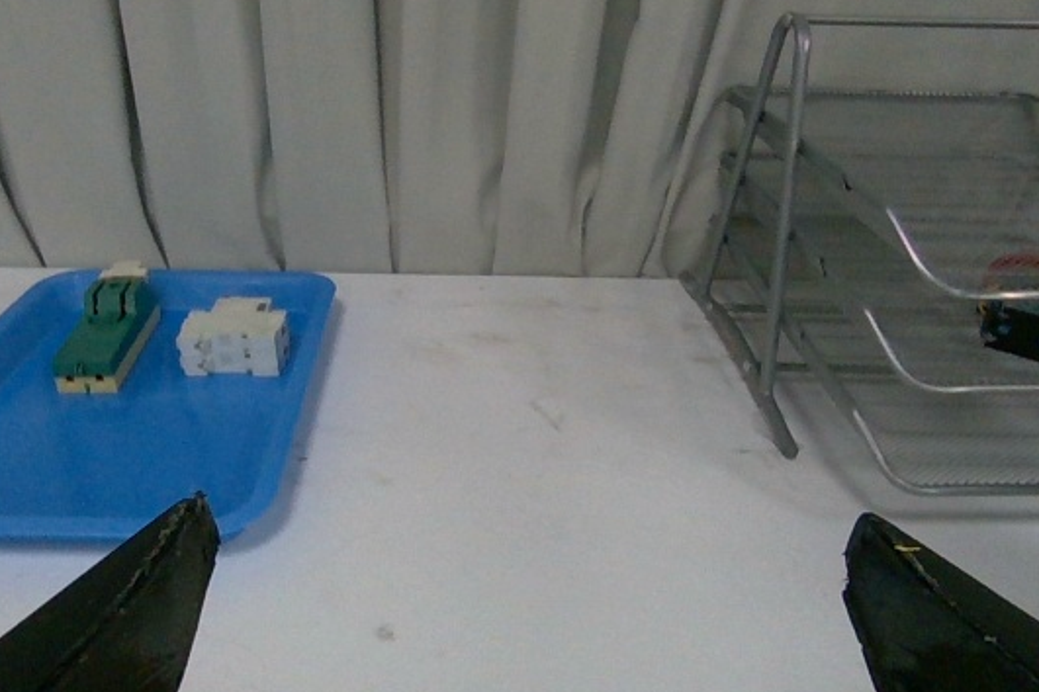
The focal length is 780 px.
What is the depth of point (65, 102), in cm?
65.0
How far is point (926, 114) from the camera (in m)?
0.650
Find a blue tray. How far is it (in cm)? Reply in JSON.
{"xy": [0, 458], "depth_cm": 50.8}
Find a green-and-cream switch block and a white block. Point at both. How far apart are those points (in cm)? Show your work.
Green-and-cream switch block: at (102, 341), depth ≈ 57.9 cm
White block: at (235, 337), depth ≈ 57.6 cm
Gap in the image plane ≈ 10.0 cm
Depth gap = 57.9 − 57.6 = 0.3 cm
Distance = √(gap in the image plane² + depth gap²) = √(10.0² + 0.3²) = 10.0 cm
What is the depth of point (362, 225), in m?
0.717
